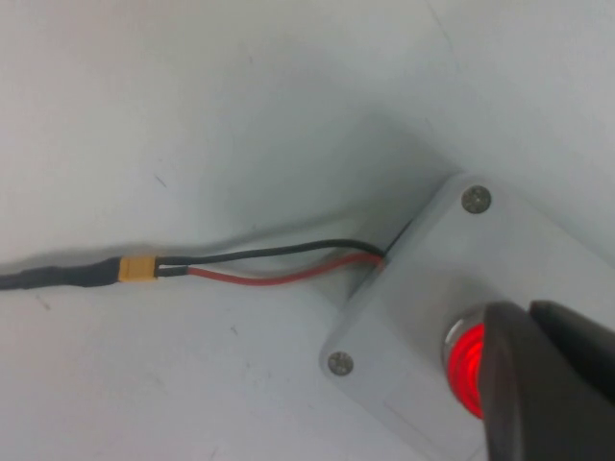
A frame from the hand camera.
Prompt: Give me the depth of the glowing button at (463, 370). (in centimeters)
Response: 14.5 centimeters

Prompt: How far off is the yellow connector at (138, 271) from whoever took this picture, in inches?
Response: 9.8 inches

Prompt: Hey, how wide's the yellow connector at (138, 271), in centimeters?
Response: 1.1 centimeters

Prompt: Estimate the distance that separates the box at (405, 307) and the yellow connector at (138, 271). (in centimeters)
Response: 13.0 centimeters

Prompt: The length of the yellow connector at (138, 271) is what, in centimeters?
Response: 1.6 centimeters

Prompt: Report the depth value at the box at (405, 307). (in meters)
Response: 0.162 meters

